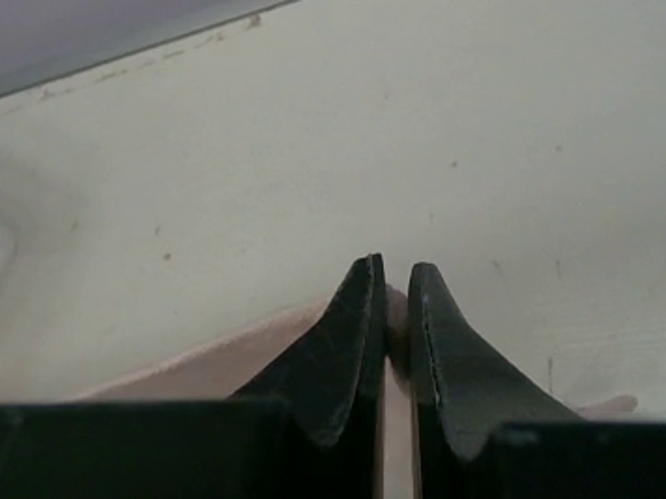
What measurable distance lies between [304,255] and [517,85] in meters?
0.202

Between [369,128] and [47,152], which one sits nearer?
[369,128]

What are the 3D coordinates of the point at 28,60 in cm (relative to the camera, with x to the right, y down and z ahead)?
(-30.1, -18.9, 74.7)

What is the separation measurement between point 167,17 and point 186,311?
0.282 m

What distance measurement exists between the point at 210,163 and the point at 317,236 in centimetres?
12.5

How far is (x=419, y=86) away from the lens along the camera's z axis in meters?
0.554

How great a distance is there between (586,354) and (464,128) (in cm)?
18.3

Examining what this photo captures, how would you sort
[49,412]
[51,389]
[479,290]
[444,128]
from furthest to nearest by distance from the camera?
[51,389]
[444,128]
[479,290]
[49,412]

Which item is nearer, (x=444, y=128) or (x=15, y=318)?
(x=444, y=128)

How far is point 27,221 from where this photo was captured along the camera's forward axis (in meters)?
0.693

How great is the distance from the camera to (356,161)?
1.841 ft

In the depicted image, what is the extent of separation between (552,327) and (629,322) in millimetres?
48

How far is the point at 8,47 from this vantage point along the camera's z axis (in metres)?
0.726

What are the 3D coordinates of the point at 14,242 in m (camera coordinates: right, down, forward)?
(-0.281, -0.008, 0.683)

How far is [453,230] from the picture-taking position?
20.20 inches

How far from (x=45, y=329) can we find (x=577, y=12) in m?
0.501

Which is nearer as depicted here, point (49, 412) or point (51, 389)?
point (49, 412)

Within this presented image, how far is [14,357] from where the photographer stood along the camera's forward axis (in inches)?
25.83

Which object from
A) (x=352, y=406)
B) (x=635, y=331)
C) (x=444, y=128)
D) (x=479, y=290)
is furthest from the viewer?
(x=444, y=128)

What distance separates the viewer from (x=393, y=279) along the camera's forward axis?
1.719 ft

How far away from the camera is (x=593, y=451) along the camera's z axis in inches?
1.28

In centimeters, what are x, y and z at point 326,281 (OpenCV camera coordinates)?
(-0.4, 2.2, 54.6)

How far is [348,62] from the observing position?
588mm
